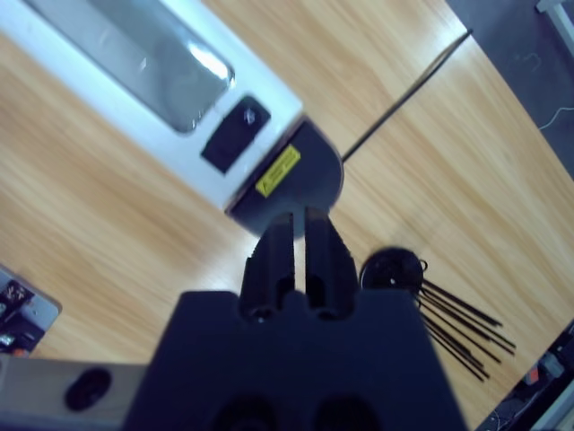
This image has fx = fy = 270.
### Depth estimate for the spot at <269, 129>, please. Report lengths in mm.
166

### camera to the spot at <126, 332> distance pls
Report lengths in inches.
15.5

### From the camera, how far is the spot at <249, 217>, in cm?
22.6

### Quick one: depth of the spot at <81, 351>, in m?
0.387

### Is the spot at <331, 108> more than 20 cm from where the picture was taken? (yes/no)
yes

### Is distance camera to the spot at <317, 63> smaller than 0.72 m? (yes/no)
yes

